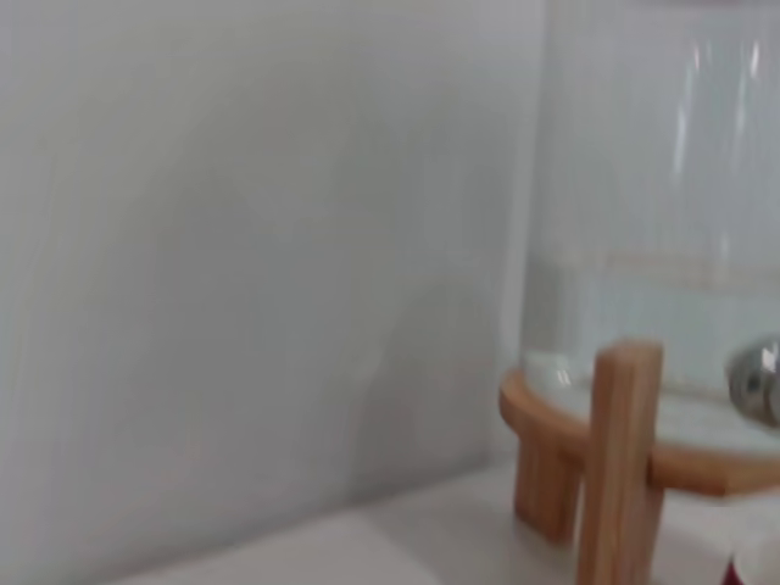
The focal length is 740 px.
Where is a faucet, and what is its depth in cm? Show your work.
Pixel: (762, 382)
Edges: (752, 343), (752, 419)
Span in the image = 419 - 343 = 76 px
Actual span ~ 2.7 cm
Distance = focal length * actual span / span in the image = 740 * 2.7 / 76 = 26.3 cm
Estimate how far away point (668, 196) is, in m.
0.30
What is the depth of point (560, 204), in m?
0.32
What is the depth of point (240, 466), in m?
0.39
